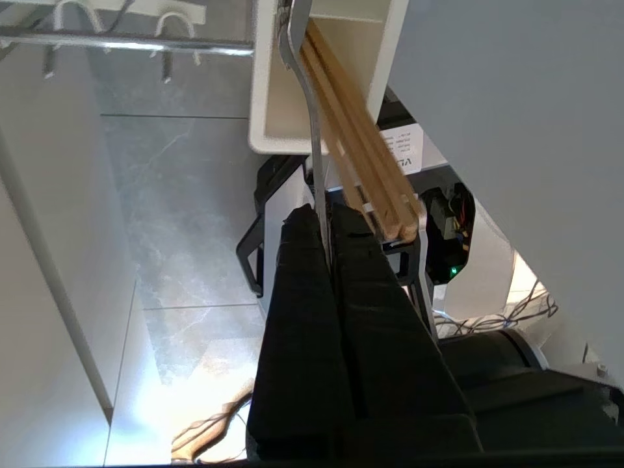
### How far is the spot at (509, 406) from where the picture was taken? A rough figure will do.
43 centimetres

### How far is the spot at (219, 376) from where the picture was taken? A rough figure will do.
154 centimetres

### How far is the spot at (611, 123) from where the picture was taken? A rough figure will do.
19 centimetres

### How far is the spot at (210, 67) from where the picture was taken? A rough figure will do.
75 centimetres

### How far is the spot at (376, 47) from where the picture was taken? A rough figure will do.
25 centimetres

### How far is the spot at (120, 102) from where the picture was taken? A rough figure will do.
76 centimetres

